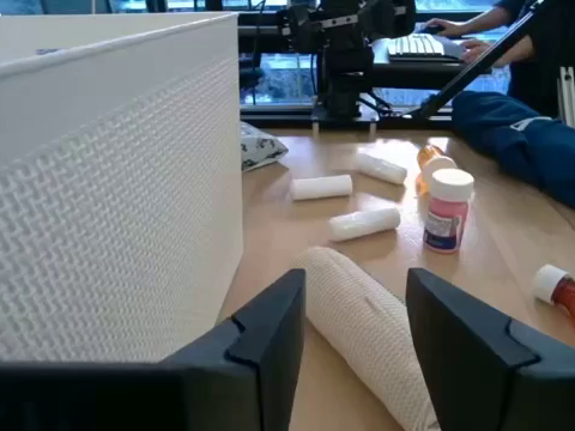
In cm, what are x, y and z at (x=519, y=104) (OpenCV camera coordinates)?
(36.5, -17.4, 58.6)

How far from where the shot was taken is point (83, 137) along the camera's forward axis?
5.39 inches

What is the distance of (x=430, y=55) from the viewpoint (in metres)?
0.970

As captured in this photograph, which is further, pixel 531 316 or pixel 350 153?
pixel 350 153

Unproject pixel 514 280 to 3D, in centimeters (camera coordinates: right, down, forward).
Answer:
(21.3, 6.1, 34.9)

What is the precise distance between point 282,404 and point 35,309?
90mm

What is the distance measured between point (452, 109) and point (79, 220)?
713mm

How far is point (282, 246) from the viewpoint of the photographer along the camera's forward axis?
16.57 inches

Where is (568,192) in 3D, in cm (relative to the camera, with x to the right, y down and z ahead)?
(34.7, -2.9, 45.4)

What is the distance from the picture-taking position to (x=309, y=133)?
0.740 meters

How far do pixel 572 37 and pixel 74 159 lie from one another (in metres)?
0.787

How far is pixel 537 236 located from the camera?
0.408 meters

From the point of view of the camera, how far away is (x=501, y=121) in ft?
1.842

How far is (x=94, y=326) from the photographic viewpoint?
0.153 meters

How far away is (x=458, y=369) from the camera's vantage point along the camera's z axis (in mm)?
72

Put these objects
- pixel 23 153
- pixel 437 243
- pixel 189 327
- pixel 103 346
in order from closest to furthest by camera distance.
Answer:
pixel 23 153 < pixel 103 346 < pixel 189 327 < pixel 437 243

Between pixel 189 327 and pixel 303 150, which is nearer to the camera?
pixel 189 327

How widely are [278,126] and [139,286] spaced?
0.624 meters

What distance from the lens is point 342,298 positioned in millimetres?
278

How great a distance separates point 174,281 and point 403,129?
0.621 meters

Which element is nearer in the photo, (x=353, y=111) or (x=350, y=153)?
(x=350, y=153)

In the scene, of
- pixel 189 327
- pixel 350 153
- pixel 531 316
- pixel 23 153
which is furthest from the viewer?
pixel 350 153
